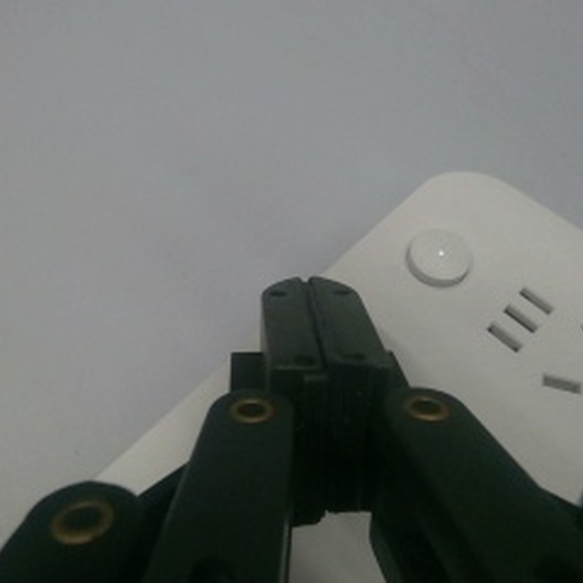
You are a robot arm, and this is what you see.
Query: the round button at pixel (438, 256), width
Result: About 15 millimeters.
Query: how far away is the round button at pixel (438, 256) from the camera in this shot
Result: About 122 millimeters.
